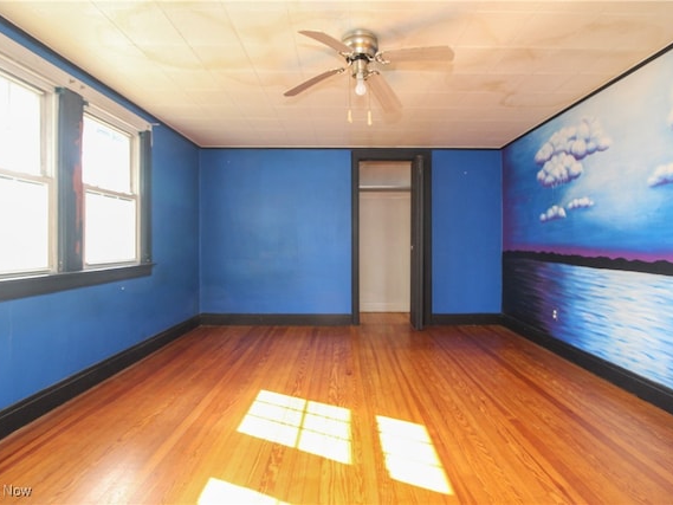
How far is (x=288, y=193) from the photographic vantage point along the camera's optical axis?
4.77 m

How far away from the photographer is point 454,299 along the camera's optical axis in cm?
475

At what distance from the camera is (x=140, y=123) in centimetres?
338

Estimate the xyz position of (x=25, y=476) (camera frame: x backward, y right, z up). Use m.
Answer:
(-1.69, -1.57, -1.13)

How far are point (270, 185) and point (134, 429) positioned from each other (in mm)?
3406

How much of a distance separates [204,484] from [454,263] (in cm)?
406

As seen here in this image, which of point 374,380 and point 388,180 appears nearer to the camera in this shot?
point 374,380

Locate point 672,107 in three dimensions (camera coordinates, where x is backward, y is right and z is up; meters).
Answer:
(-2.26, 2.38, 1.03)

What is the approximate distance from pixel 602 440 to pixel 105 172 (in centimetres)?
432

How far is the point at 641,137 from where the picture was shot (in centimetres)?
250

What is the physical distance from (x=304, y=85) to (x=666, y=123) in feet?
8.59

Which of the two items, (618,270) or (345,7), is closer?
(345,7)

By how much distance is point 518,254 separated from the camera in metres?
4.28

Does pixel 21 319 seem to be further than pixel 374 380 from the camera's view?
No

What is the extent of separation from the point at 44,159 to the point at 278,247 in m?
2.78

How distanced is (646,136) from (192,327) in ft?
17.1

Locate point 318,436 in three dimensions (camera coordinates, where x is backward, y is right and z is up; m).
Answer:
(-2.01, -0.11, -1.14)

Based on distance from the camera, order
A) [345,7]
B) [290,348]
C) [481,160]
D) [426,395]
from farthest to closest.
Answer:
[481,160], [290,348], [426,395], [345,7]

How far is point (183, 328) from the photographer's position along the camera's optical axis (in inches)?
169

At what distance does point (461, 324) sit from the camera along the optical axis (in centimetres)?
471

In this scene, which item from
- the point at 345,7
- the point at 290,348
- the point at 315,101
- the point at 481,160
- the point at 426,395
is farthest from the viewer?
the point at 481,160

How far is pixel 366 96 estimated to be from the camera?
9.86 feet

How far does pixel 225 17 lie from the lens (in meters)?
1.99
